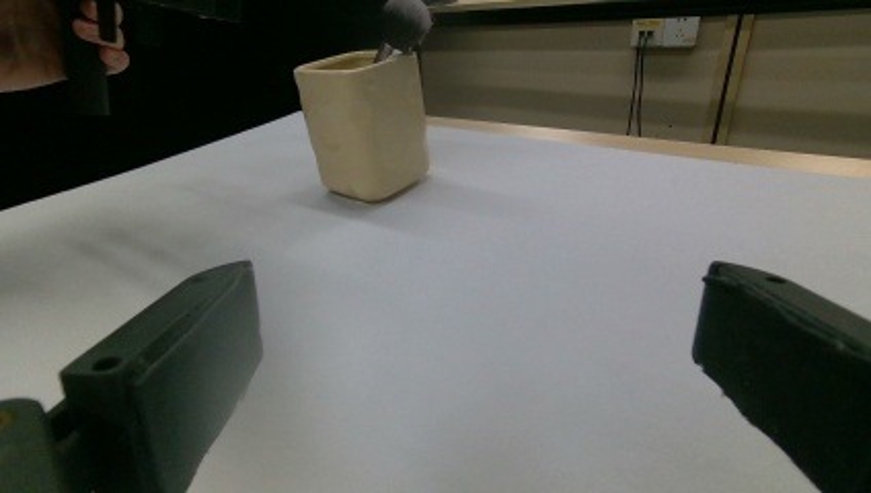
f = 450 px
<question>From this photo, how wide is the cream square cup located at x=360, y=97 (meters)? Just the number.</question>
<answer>0.095</answer>
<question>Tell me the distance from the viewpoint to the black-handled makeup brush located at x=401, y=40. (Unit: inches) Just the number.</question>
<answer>13.6</answer>
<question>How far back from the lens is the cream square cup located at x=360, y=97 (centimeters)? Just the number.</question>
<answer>32.7</answer>
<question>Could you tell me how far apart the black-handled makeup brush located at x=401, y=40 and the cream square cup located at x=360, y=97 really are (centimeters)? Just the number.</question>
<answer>6.0</answer>
